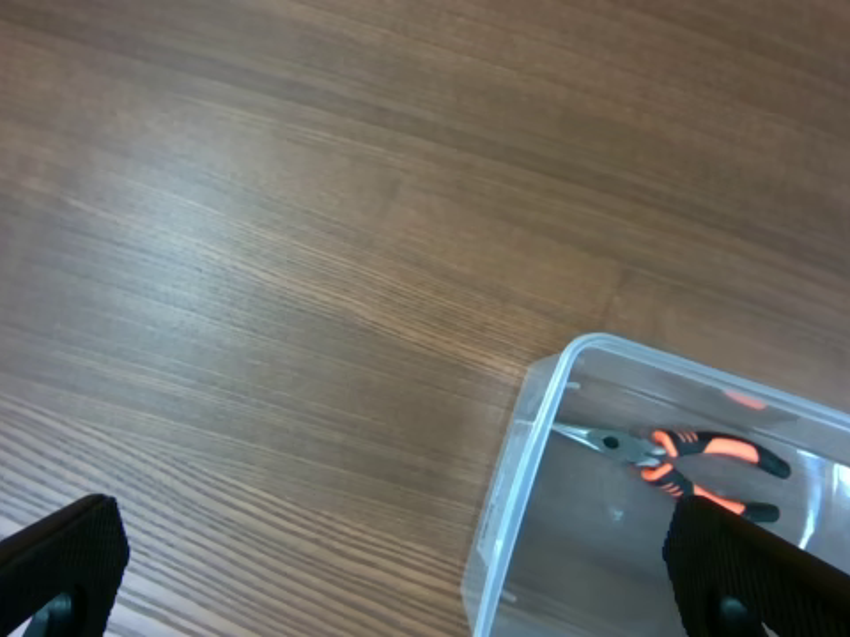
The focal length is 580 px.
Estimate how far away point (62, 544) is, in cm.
7.8
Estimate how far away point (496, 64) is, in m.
0.40
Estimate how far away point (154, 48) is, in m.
0.39
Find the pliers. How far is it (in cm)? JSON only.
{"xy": [650, 452], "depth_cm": 37.8}
